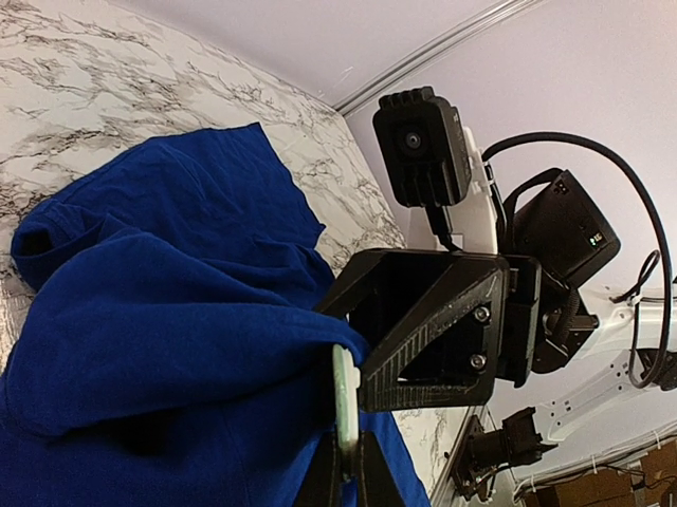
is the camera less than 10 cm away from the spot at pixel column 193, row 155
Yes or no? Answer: No.
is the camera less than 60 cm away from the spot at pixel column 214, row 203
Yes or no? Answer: Yes.
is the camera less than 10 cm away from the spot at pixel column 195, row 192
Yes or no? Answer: No.
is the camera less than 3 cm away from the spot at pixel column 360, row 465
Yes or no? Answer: No.
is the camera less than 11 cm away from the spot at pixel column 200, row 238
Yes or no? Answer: No.
